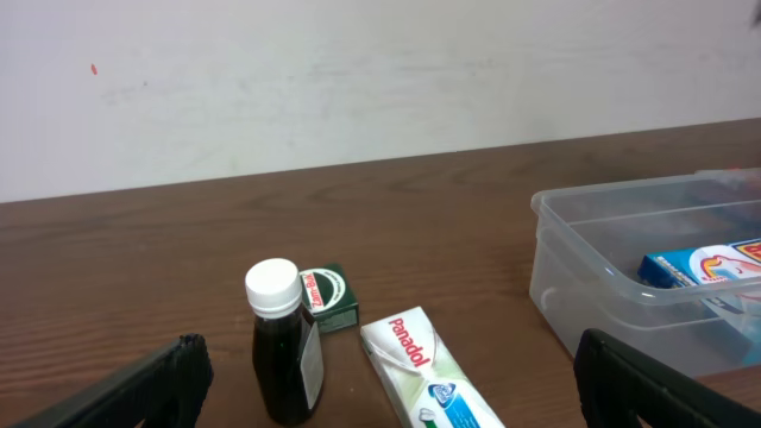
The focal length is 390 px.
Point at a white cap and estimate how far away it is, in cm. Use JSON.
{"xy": [274, 281], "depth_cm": 20.7}
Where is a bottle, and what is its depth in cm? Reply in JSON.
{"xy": [287, 356], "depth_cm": 21.9}
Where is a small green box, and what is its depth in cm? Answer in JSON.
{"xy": [328, 296], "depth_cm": 32.0}
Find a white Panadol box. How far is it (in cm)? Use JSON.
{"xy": [436, 402], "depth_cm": 23.0}
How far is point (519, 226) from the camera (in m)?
0.454
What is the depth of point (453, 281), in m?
0.374
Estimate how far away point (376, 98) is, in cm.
58.3
